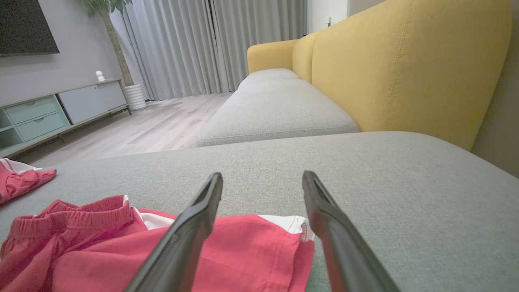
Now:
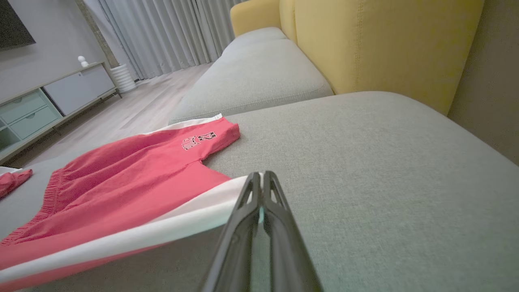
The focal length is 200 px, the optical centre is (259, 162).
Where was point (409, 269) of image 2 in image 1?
out of view
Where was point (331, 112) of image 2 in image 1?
[379, 145]
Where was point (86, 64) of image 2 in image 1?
[102, 79]
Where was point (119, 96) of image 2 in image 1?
[128, 113]
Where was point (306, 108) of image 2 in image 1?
[351, 140]
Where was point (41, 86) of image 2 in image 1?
[56, 93]
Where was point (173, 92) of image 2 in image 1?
[184, 115]
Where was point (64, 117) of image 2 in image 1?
[71, 125]
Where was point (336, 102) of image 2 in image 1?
[380, 138]
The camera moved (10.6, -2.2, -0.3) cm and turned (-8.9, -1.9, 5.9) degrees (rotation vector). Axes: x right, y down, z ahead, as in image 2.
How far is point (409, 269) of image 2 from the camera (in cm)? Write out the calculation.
In image 1: out of view, so can't triangulate
Depth ≈ 15.3 cm
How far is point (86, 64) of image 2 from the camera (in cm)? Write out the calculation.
In image 1: (102, 79)
Lens distortion: too large to triangulate
Depth ≈ 247.6 cm
